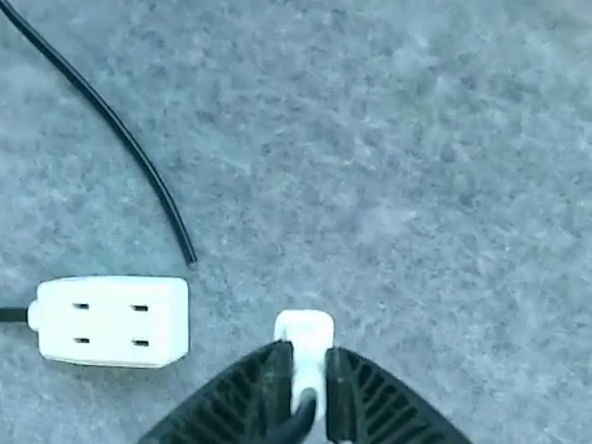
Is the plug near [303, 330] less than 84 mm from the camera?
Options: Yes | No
No
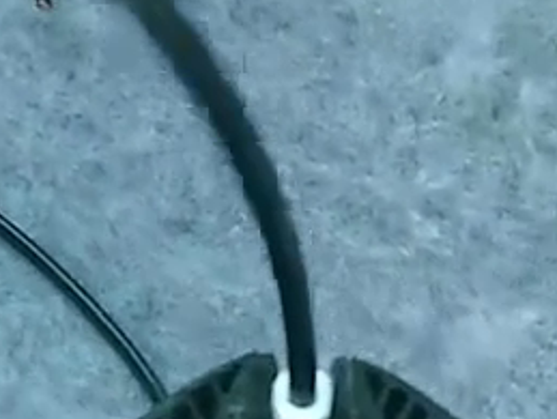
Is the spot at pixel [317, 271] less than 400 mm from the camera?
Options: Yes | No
Yes
